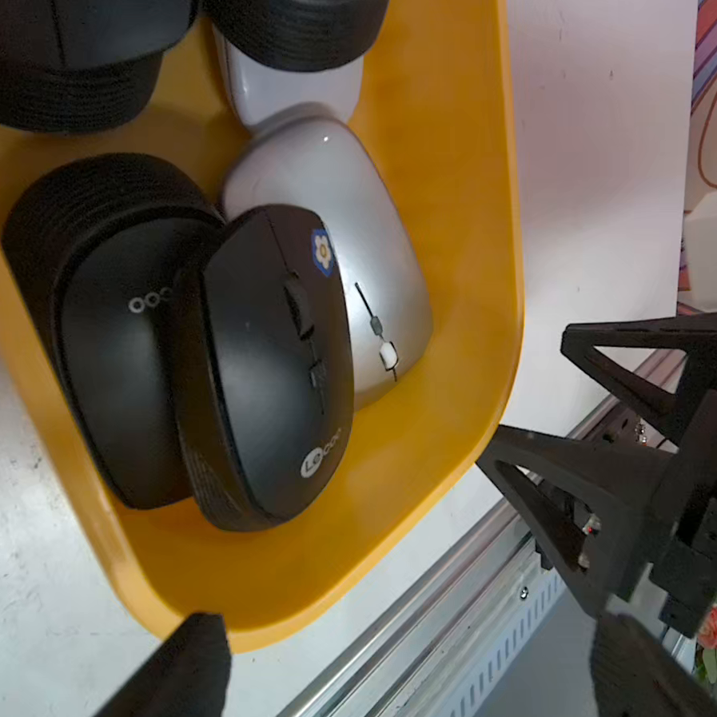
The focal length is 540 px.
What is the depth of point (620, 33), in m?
0.40
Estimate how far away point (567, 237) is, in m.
0.38
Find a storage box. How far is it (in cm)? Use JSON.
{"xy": [432, 115], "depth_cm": 20.2}
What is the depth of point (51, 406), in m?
0.10
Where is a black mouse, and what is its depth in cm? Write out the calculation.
Pixel: (262, 328)
Opposite edges: (252, 209), (272, 526)
Apparent size = sqrt((272 - 252)**2 + (526 - 209)**2) = 318 px
Physical size ~ 7.9 cm
Depth = focal length * physical size / apparent size = 540 * 7.9 / 318 = 13.4 cm
